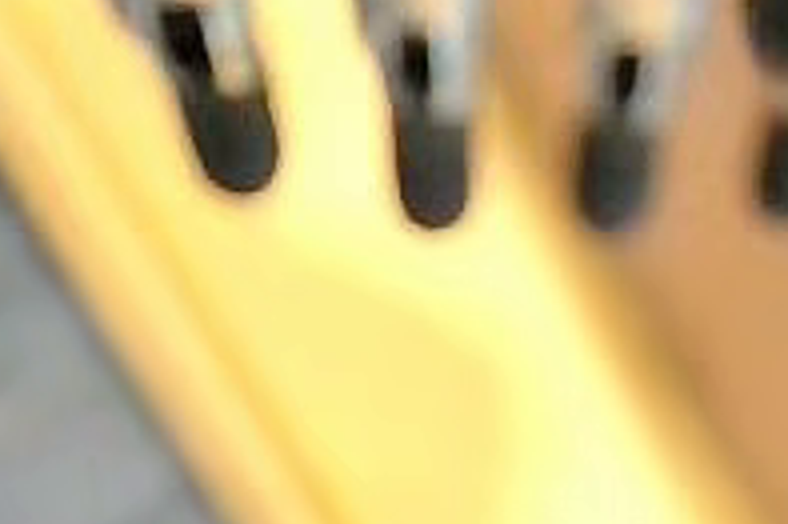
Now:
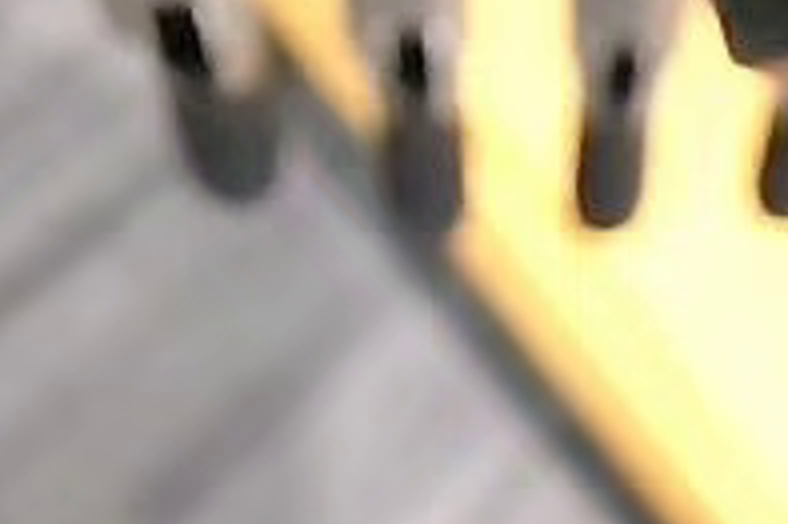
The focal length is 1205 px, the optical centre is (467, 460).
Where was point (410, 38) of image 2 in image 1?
on the gripper
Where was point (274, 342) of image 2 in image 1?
out of view
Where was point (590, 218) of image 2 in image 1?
on the gripper
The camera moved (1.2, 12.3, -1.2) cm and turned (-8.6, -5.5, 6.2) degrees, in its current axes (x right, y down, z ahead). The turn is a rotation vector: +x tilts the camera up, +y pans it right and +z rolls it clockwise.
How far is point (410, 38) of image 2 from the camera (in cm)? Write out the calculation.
In image 1: it moves with the camera, so can't triangulate
Depth by eye ≈ 13.6 cm
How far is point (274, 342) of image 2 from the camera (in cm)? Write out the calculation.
In image 1: out of view, so can't triangulate
Depth by eye ≈ 60.0 cm
